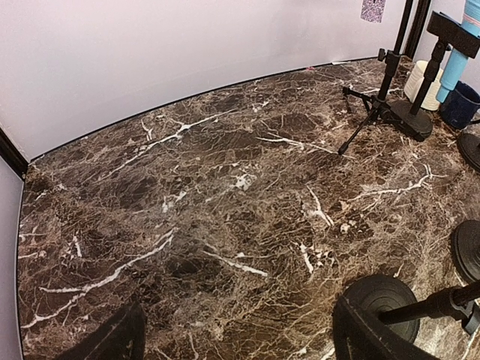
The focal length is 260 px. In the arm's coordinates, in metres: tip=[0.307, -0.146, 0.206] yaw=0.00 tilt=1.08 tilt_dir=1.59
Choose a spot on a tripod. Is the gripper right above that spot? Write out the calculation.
Tripod: at (376, 113)
Going straight down, the gripper lands at: (244, 339)
Error right in the picture ~ 0.246 m
Error up in the picture ~ 0.326 m
Picture right, in the arm's axes = (cos(yaw), sin(yaw)) = (cos(0.00), sin(0.00)) = (1.000, 0.000)
Picture up, in the arm's axes = (-sin(yaw), cos(yaw)) = (0.000, 1.000)
Move = error right * picture right + error up * picture up = 0.246 * (1.000, 0.000) + 0.326 * (0.000, 1.000) = (0.246, 0.326) m
New position = tip + move = (0.307, -0.146) + (0.246, 0.326) = (0.553, 0.180) m
Distance to move = sqrt(0.246**2 + 0.326**2) = 0.408 m
Lined up (within 0.02 m)? 0.408 >= 0.02, so no
